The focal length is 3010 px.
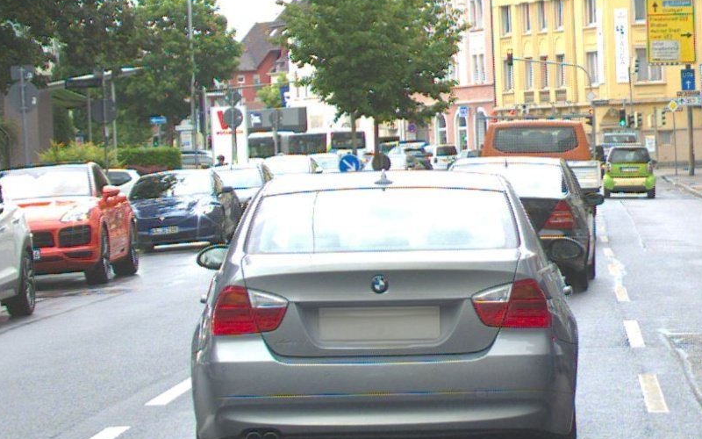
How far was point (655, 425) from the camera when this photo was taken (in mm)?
16014

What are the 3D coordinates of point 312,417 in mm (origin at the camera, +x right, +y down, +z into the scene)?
(-160, 824, 12644)

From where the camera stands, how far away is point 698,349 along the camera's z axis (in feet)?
73.5

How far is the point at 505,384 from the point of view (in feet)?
41.4

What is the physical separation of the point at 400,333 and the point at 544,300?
64 cm

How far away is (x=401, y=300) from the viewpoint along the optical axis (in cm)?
1269

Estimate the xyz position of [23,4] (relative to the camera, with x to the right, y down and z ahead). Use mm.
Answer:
(-6178, -4029, 57181)

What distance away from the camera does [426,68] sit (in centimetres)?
5950

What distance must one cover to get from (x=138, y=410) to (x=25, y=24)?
43.6 m

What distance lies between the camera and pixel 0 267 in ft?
95.5

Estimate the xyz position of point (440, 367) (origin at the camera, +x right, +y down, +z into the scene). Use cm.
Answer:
(37, 62, 1264)

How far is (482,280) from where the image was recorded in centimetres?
1269

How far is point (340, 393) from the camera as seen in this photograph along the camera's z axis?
41.4ft

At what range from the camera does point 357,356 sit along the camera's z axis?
12717mm
